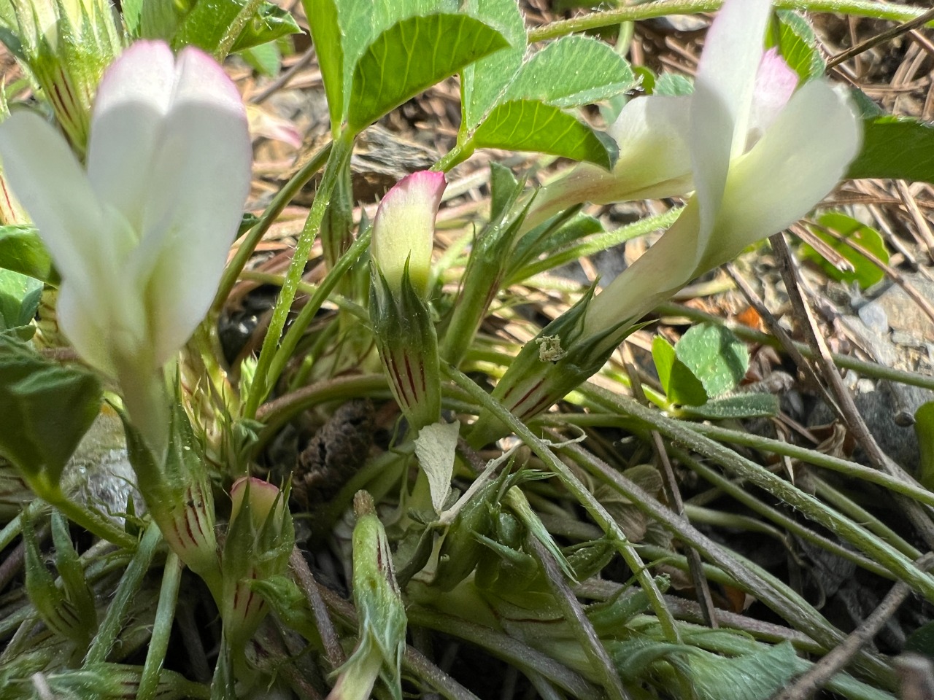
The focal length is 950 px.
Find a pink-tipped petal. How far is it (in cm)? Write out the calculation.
Position in the image: (192, 199)
Opposite edges: (163, 362), (214, 62)
Span in pixels = √((214 - 163)² + (362 - 62)²) = 304 px
Physical span ≈ 1.7 cm
Distance from the camera = focal length · physical span / span in pixels = 950 · 1.7 / 304 = 5.3 cm
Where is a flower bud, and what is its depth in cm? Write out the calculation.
Position in the image: (252, 553)
Opposite edges: (236, 647), (265, 483)
Span in pixels = √((265 - 236)² + (647 - 483)²) = 167 px
Physical span ≈ 1.2 cm
Distance from the camera = focal length · physical span / span in pixels = 950 · 1.2 / 167 = 6.8 cm
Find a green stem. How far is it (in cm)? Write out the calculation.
Position in the image: (733, 565)
Opposite edges: (565, 447), (893, 682)
Span in pixels = √((893 - 565)² + (682 - 447)²) = 403 px
Physical span ≈ 3.3 cm
Distance from the camera = focal length · physical span / span in pixels = 950 · 3.3 / 403 = 7.8 cm
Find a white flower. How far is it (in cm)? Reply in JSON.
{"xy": [407, 229], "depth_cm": 7.2}
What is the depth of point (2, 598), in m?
0.085
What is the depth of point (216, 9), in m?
0.084
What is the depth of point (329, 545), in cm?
9.1
